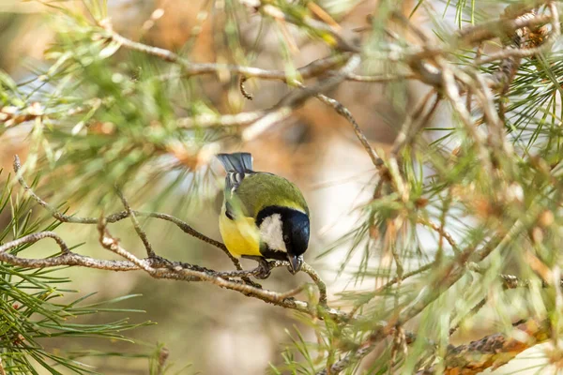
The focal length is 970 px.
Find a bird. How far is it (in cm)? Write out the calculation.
Location: (262, 215)
Opposite edges: (227, 154), (295, 273)
Size in the image = sqrt((295 - 227)^2 + (273 - 154)^2) = 137 px
True size ≈ 10.8 cm
Depth = focal length * true size / size in the image = 970 * 10.8 / 137 = 76.5 cm
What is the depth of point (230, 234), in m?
0.745
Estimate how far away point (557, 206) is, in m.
0.464
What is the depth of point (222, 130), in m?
0.444
